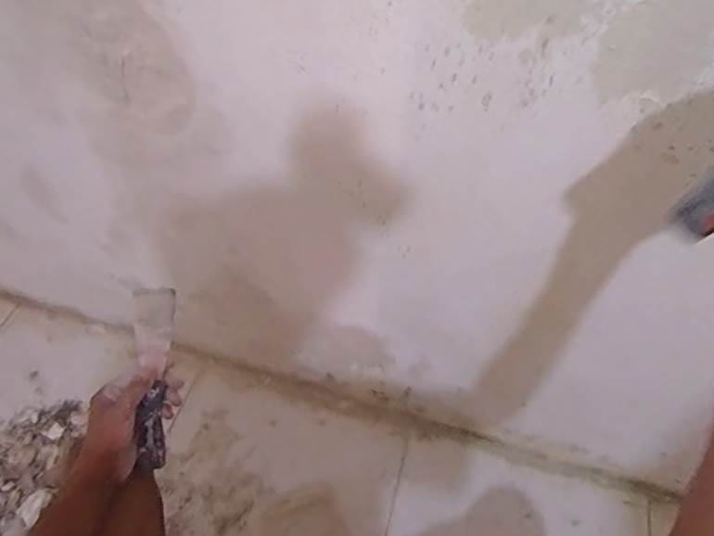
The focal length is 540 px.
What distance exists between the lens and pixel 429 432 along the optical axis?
3.098 feet

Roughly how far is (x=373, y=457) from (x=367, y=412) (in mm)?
79

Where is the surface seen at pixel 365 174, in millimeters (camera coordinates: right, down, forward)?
(9, -93, 536)

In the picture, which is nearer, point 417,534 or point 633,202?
point 633,202

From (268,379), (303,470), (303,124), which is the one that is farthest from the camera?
(268,379)

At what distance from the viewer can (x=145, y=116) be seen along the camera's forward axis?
1.879 ft

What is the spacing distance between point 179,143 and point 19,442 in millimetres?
630

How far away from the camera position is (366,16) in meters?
0.408

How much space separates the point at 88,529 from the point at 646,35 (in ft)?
2.139

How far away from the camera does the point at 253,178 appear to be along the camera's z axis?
591 mm

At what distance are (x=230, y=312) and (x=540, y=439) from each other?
0.532 meters

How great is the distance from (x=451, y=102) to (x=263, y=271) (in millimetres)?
375

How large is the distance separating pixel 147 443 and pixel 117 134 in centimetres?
35.4

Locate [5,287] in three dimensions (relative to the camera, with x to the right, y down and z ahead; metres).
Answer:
(-0.721, 0.041, 1.098)

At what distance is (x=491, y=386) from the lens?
78.4 cm

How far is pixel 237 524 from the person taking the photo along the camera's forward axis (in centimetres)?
84.8

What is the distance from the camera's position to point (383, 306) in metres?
0.717

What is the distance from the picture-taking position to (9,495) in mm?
841

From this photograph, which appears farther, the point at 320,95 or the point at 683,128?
the point at 320,95

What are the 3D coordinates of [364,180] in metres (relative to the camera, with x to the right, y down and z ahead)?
(0.008, -0.089, 0.542)

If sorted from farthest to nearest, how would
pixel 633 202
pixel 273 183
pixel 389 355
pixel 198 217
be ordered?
pixel 389 355 → pixel 198 217 → pixel 273 183 → pixel 633 202

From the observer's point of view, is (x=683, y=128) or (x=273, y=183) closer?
(x=683, y=128)

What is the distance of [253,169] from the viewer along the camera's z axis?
580mm
